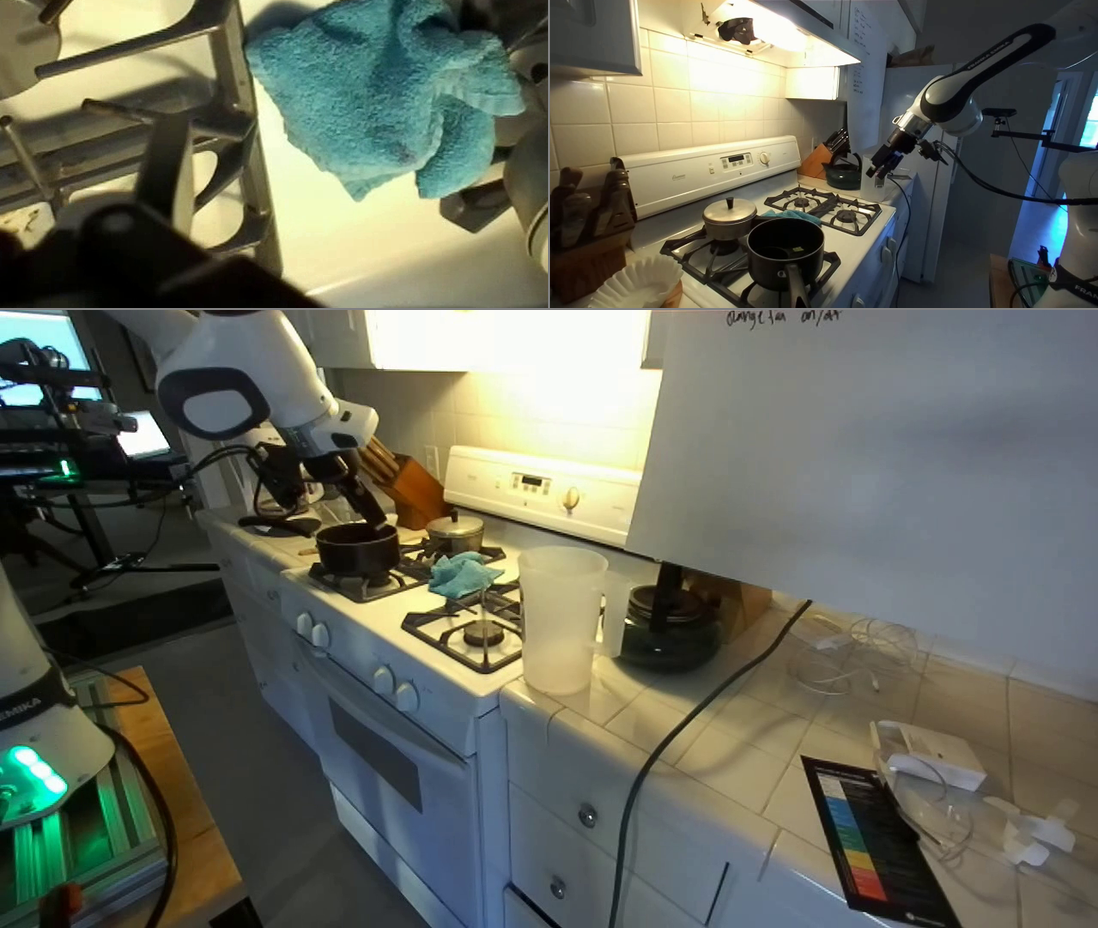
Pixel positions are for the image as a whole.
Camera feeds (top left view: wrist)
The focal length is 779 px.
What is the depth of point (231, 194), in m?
0.538
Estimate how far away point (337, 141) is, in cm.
46.7
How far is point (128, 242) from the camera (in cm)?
11.0
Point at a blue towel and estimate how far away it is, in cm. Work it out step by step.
Pixel: (372, 81)
Endpoints: (288, 137), (506, 54)
Span in pixels = √((506 - 288)² + (137 - 54)²) = 233 px
Real span ≈ 14.2 cm
Depth = focal length · real span / span in pixels = 779 · 14.2 / 233 = 47.5 cm
